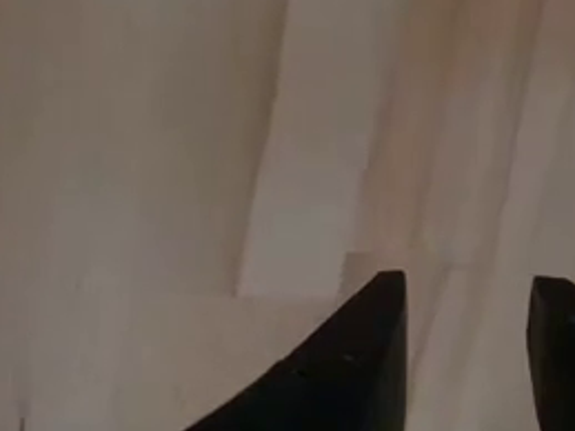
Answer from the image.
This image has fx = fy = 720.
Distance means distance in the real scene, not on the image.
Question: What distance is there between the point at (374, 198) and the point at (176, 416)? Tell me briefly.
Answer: About 6.6 cm, straight-line.

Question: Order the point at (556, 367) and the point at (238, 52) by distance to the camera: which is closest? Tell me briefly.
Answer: The point at (556, 367) is nearer the lens.

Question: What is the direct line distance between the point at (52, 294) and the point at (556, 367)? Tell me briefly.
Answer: I get 10.7 cm.

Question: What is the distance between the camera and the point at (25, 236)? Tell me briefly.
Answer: 15.2 cm, roughly.

